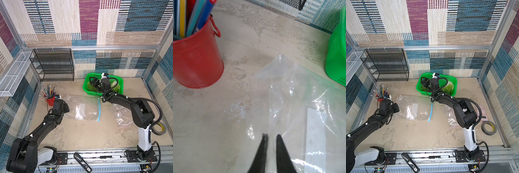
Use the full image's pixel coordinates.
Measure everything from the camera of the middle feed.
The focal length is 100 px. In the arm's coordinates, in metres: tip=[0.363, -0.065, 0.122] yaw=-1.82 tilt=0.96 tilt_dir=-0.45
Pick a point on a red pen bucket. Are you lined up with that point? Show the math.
Red pen bucket: pixel (191, 59)
Where the gripper would land if it went straight down: (257, 137)
Gap right in the image ≈ -0.103 m
Gap up in the image ≈ 0.085 m
Image right, in the arm's axes = (cos(yaw), sin(yaw)) = (cos(-1.82), sin(-1.82)) = (-0.247, -0.969)
Image up, in the arm's axes = (-sin(yaw), cos(yaw)) = (0.969, -0.247)
Move = gap right × image right + gap up × image up = -0.103 × (-0.247, -0.969) + 0.085 × (0.969, -0.247) = (0.108, 0.079) m
Target = tip + move = (0.363, -0.065) + (0.108, 0.079) = (0.471, 0.014) m
Distance to move = √(0.108² + 0.079²) = 0.134 m
Lined up (within 0.02 m)? 0.134 ≥ 0.02, so no
